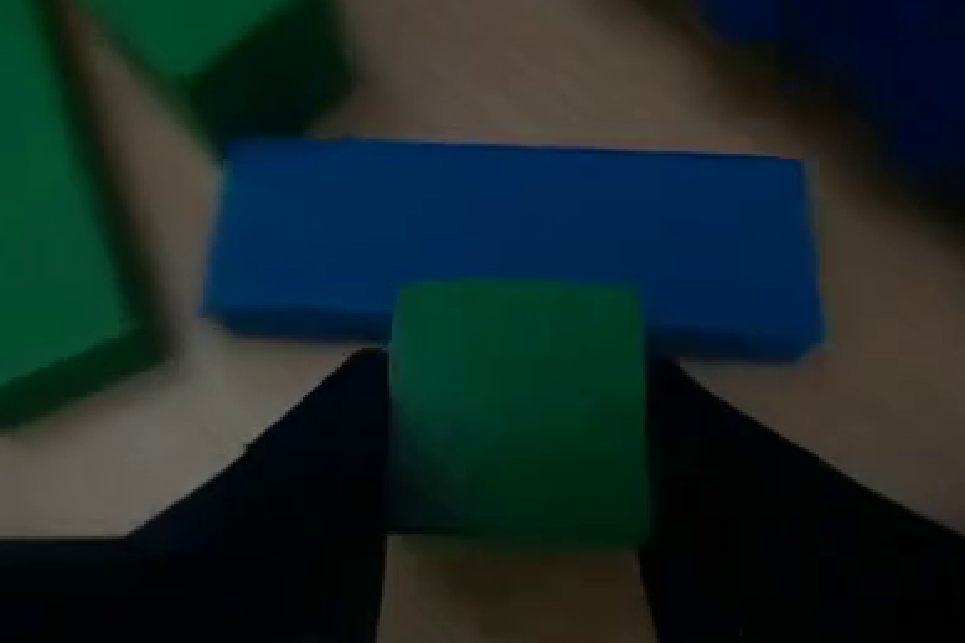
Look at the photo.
(1) Straight-line distance, the long blue block seen at (509, 244) to the small green block seen at (519, 410)? [mm] Leave out the unit.
Solution: 34
(2) How far does the small green block seen at (519, 410) lie from the point of view of this shot? [mm] Leave out the unit.
Solution: 89
(3) Jaw opening for the small green block seen at (519, 410)? [mm] Leave out the unit.
Solution: 28
(4) please estimate depth for the long blue block seen at (509, 244)
[mm] Leave out the unit.
Solution: 118
